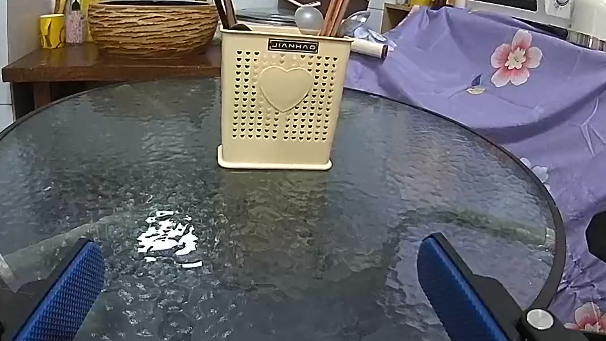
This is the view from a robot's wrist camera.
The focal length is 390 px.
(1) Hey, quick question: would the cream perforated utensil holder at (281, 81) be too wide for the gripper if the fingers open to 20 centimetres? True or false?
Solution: False
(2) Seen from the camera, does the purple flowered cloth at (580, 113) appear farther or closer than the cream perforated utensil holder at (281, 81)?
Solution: Farther
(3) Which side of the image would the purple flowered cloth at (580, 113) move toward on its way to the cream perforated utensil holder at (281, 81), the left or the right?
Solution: Left
